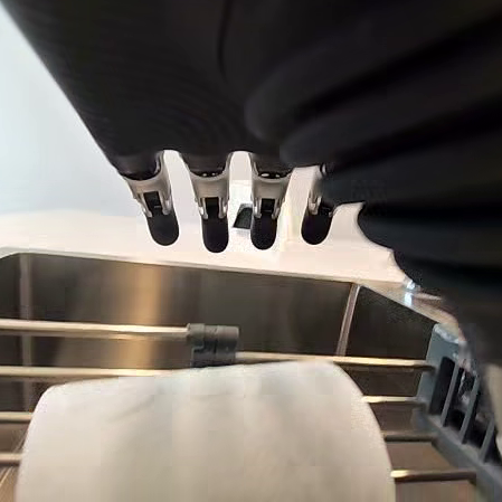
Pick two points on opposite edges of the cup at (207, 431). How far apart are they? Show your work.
Physical size ≈ 8.3 cm
Edge pixels: (29, 431), (380, 431)
Apparent size = 380 - 29 = 351 px
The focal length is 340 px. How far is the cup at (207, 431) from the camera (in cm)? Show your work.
Distance from the camera = focal length × physical size / apparent size = 340 × 8.3 / 351 = 8.0 cm
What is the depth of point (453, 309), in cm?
6.7
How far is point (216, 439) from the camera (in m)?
0.08
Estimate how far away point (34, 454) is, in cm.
7.2
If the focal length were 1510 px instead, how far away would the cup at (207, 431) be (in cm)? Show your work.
Distance from the camera = focal length × physical size / apparent size = 1510 × 8.3 / 351 = 35.7 cm
